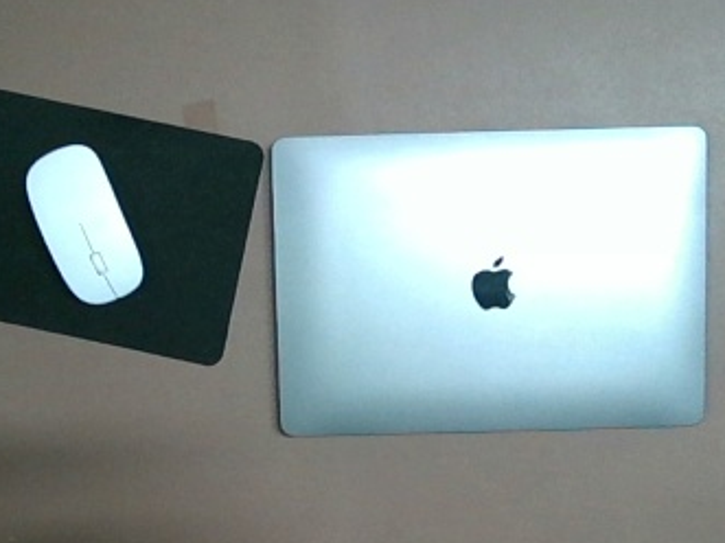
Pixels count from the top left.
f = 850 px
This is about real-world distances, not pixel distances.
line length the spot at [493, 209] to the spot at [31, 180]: 32.2 cm.
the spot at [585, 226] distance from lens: 61.2 cm.
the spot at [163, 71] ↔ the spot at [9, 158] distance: 12.6 cm.
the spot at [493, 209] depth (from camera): 60.8 cm.
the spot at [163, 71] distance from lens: 60.1 cm.
